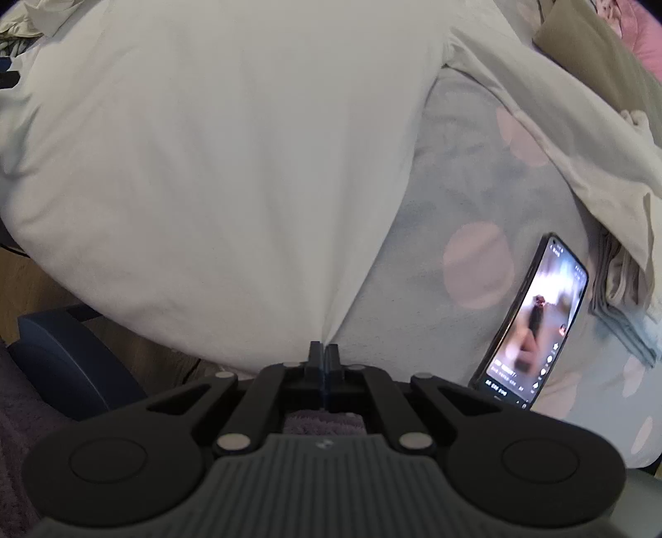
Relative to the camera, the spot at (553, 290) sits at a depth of 22.5 centimeters.
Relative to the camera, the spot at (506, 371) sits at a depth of 21.9 centimeters.
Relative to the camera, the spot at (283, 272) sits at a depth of 20.4 centimeters.
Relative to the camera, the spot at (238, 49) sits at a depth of 20.7 centimeters.
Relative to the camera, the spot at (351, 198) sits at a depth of 21.1 centimeters.
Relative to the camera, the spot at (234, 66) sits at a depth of 20.6 centimeters.
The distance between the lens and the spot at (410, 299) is 21.7 centimeters.
